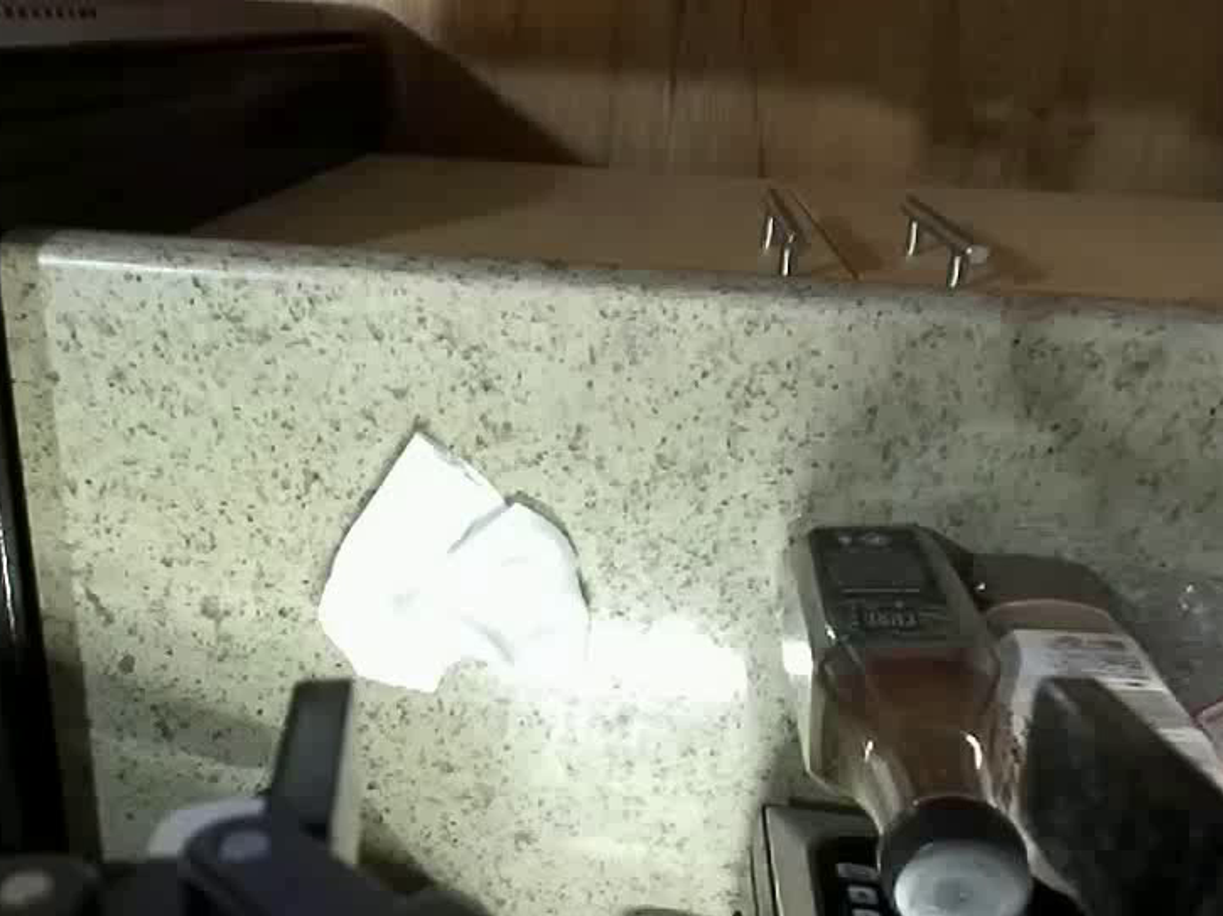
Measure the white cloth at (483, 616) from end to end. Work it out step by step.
Actual span ≈ 12.3 cm
Opposite edges: (350, 528), (570, 675)
Apparent span = √((570 − 350)² + (675 − 528)²) = 265 px
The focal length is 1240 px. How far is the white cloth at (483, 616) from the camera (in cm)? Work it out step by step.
Distance from the camera = focal length × actual span ÷ apparent span = 1240 × 12.3 ÷ 265 = 57.6 cm
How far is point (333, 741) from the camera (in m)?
0.140
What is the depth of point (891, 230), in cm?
84.3
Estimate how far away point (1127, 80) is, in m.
1.157
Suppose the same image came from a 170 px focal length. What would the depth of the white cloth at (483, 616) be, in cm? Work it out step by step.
Distance from the camera = focal length × actual span ÷ apparent span = 170 × 12.3 ÷ 265 = 7.9 cm
